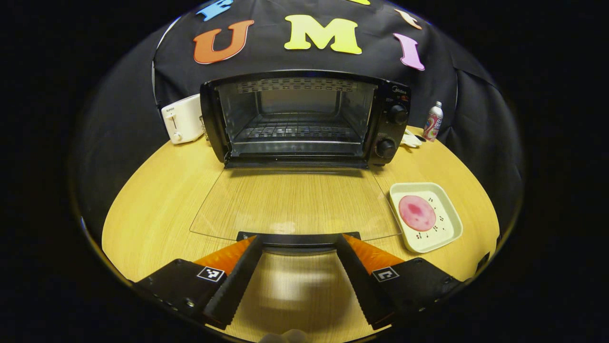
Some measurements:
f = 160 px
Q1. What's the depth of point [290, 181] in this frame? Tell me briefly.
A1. I'd say 24.5 centimeters.

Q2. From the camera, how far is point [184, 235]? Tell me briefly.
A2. 15.0 centimeters or so.

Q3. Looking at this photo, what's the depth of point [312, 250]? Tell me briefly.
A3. 14.5 centimeters.

